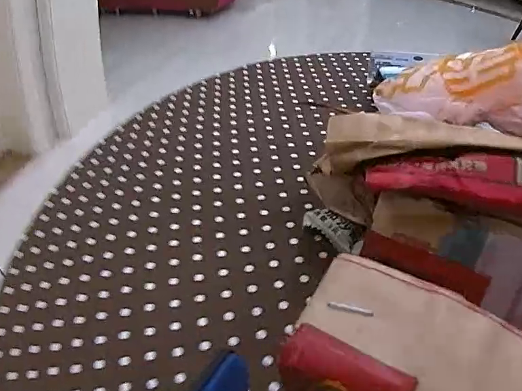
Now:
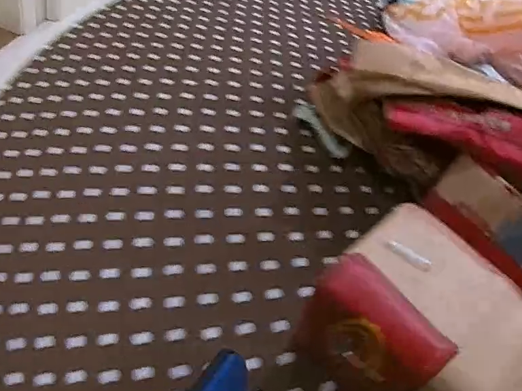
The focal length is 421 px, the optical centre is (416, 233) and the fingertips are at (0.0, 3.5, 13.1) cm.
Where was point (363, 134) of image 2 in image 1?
[362, 211]
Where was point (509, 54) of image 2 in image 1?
[503, 109]
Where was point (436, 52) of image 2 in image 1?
[428, 120]
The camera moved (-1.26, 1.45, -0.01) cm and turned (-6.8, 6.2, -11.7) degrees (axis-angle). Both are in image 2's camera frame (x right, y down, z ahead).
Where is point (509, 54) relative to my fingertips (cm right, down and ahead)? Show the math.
Match in image 1: (503, 109)
Lens distortion: too large to triangulate
Estimated depth: about 20.7 cm
Right of the camera: about 5.0 cm
Down from the camera: about -9.6 cm
Offset = (right, down, depth) - fingertips = (5.0, -9.6, 20.7) - (0.0, 3.5, 13.1) = (5.0, -13.1, 7.6) cm
If I closed now, would that point be between the fingertips? no
